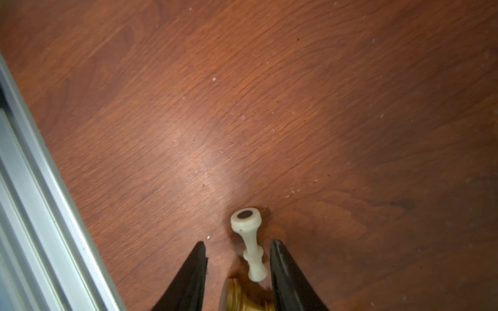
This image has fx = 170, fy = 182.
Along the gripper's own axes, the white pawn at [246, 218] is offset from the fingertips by 0.2 cm right, 0.7 cm up and 1.6 cm forward.
